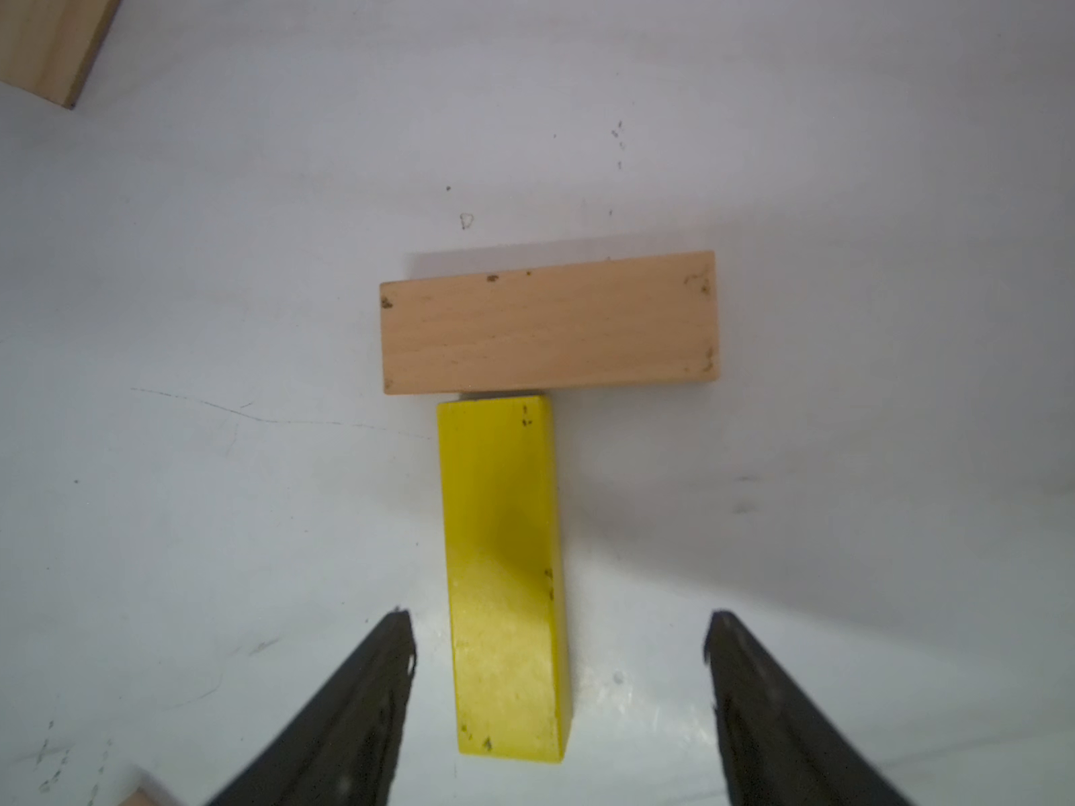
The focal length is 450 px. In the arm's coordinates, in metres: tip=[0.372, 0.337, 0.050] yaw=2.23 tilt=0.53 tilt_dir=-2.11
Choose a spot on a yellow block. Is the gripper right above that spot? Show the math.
Yellow block: pixel (501, 573)
Where the gripper would land: (584, 579)
Error right in the image ≈ -0.021 m
Error up in the image ≈ 0.005 m
Image right, in the arm's axes = (cos(yaw), sin(yaw)) = (cos(2.23), sin(2.23)) = (-0.612, 0.790)
Image up, in the arm's axes = (-sin(yaw), cos(yaw)) = (-0.790, -0.612)
Move = error right · image right + error up · image up = -0.021 · (-0.612, 0.790) + 0.005 · (-0.790, -0.612) = (0.009, -0.020) m
Goal = tip + move = (0.372, 0.337) + (0.009, -0.020) = (0.381, 0.317) m
Length of the move = √(0.009² + (-0.020)²) = 0.022 m
Lined up (within 0.02 m)? 0.022 ≥ 0.02, so no
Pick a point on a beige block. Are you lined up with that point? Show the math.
Beige block: pixel (547, 324)
Where the gripper would land: (584, 579)
Error right in the image ≈ -0.008 m
Error up in the image ≈ 0.067 m
Image right, in the arm's axes = (cos(yaw), sin(yaw)) = (cos(2.23), sin(2.23)) = (-0.612, 0.790)
Image up, in the arm's axes = (-sin(yaw), cos(yaw)) = (-0.790, -0.612)
Move = error right · image right + error up · image up = -0.008 · (-0.612, 0.790) + 0.067 · (-0.790, -0.612) = (-0.048, -0.047) m
Goal = tip + move = (0.372, 0.337) + (-0.048, -0.047) = (0.324, 0.290) m
Length of the move = √((-0.048)² + (-0.047)²) = 0.067 m
Lined up (within 0.02 m)? 0.067 ≥ 0.02, so no
